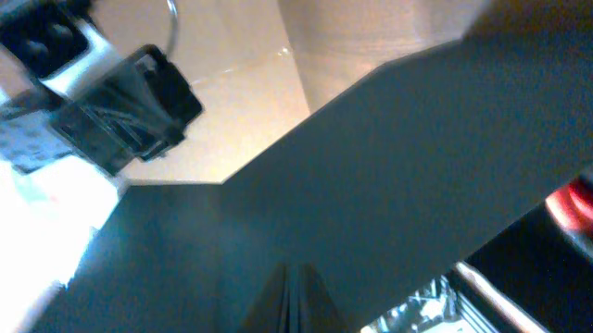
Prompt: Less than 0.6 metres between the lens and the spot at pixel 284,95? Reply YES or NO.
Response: NO

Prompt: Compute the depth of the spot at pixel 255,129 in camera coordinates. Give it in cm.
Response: Looks like 99.8 centimetres.

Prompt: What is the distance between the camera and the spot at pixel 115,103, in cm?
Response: It's 19.6 centimetres away.

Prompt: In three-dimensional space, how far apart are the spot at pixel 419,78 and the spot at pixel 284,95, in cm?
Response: It comes to 76.3 centimetres.

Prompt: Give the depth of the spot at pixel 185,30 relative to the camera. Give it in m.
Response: The depth is 0.841 metres.

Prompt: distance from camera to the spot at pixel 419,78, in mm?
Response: Close to 242 millimetres.

